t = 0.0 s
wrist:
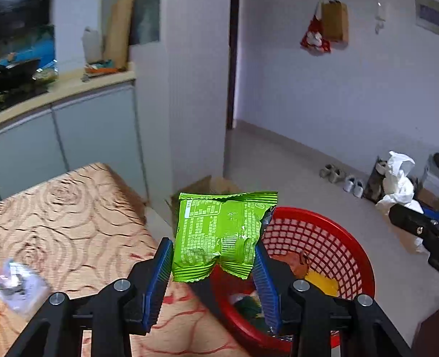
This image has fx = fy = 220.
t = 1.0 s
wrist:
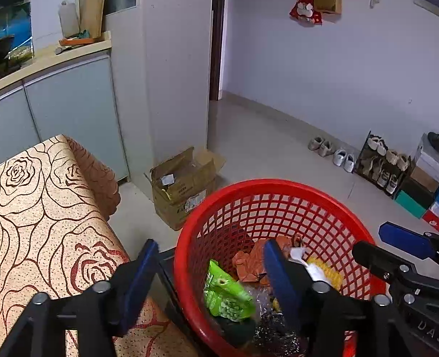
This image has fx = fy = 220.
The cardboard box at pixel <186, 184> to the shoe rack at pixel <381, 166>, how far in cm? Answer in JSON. {"answer_cm": 136.3}
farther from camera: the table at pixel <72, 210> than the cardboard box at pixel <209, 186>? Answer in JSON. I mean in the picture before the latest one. {"answer": false}
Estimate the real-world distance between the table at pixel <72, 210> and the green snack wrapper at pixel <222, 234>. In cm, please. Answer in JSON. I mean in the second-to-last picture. {"answer_cm": 26.9}
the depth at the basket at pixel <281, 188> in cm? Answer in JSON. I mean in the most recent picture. {"answer_cm": 25.2}
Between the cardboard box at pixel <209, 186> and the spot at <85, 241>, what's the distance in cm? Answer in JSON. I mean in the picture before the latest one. {"answer_cm": 89.5}
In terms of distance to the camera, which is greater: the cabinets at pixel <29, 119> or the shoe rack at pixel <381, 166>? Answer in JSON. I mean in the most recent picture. {"answer": "shoe rack"}
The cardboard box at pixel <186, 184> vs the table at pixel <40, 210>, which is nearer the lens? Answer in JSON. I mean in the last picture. {"answer": "table"}
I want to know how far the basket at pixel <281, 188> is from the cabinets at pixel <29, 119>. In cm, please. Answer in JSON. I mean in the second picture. {"answer_cm": 90.6}
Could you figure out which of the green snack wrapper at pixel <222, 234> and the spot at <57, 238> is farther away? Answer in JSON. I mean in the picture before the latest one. {"answer": "spot at <57, 238>"}
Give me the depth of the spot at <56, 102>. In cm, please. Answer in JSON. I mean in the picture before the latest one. {"answer_cm": 66.5}
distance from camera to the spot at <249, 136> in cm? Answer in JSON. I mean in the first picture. {"answer_cm": 223.9}
